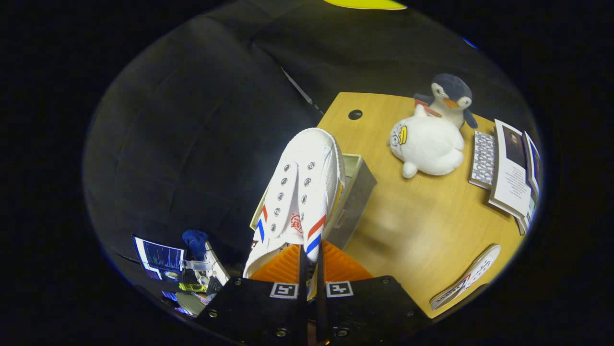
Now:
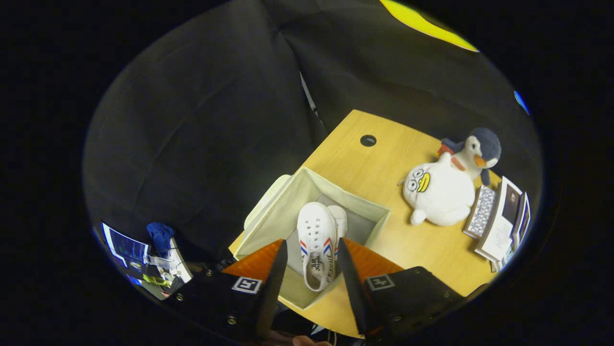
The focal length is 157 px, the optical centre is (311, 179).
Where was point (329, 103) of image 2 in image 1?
[322, 94]
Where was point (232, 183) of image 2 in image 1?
[253, 181]
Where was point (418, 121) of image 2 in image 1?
[397, 87]
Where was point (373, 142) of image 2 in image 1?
[360, 115]
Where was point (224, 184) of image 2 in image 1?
[246, 182]
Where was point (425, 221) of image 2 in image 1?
[418, 173]
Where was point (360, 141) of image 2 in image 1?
[348, 117]
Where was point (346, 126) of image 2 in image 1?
[335, 107]
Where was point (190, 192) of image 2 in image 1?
[216, 195]
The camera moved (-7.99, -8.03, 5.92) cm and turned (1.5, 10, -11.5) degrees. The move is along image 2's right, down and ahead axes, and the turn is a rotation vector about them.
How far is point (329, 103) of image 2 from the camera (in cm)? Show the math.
Match in image 1: (322, 94)
Lens distortion: too large to triangulate
Depth by eye ≈ 77.5 cm
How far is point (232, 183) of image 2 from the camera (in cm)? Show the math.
Match in image 1: (253, 181)
Lens distortion: too large to triangulate
Depth by eye ≈ 82.4 cm
